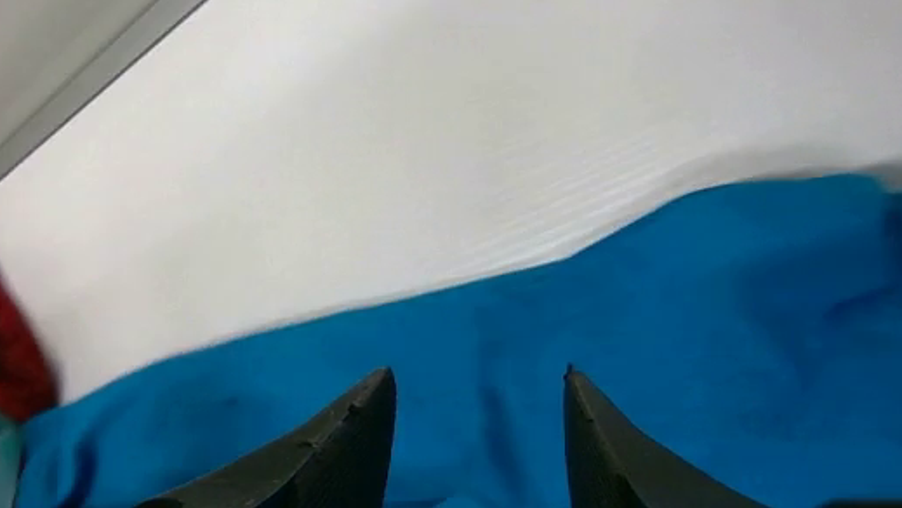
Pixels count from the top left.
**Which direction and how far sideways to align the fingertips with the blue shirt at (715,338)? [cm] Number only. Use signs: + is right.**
7.8

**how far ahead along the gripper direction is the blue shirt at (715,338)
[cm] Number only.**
5.9

